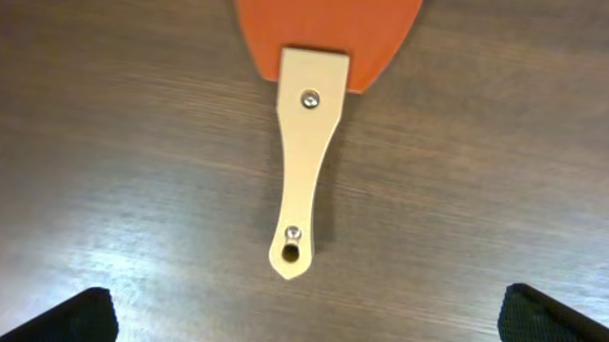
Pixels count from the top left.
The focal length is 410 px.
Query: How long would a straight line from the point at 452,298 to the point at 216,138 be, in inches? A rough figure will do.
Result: Around 7 inches, point to point.
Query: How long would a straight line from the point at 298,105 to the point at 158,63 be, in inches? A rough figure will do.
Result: Around 3 inches, point to point.
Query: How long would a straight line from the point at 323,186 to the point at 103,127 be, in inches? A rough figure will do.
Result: Around 5 inches, point to point.
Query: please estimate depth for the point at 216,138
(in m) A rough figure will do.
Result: I'd say 0.24 meters.
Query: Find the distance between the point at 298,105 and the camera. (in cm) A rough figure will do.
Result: Estimated at 21 centimeters.
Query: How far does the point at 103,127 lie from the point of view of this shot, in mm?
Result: Close to 249 millimeters.
